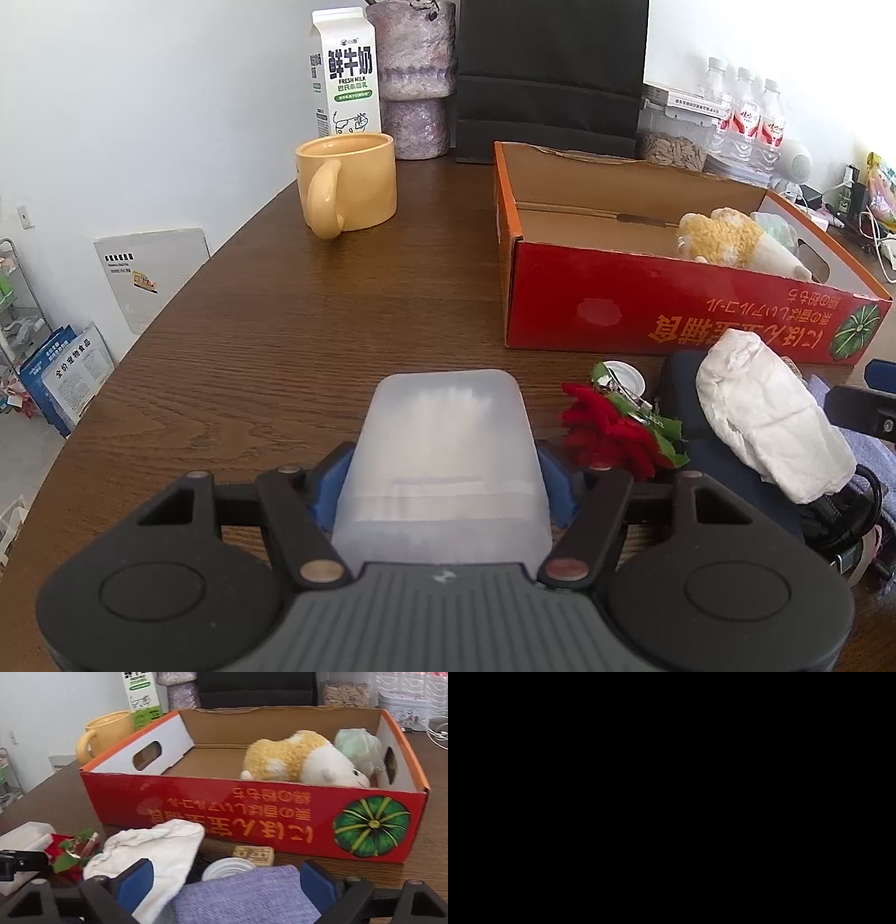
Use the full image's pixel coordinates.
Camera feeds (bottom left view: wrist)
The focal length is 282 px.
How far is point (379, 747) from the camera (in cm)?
28.3
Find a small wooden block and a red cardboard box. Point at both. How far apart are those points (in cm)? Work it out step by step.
Small wooden block: pixel (253, 853), depth ≈ 22.4 cm
Red cardboard box: pixel (265, 815), depth ≈ 21.7 cm
Gap across the image ≈ 3.2 cm
Depth gap = 22.4 - 21.7 = 0.7 cm
Straight-line distance = √(gap across the image² + depth gap²) = √(3.2² + 0.7²) = 3.3 cm
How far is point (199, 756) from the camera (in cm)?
44.1
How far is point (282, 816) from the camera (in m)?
0.212
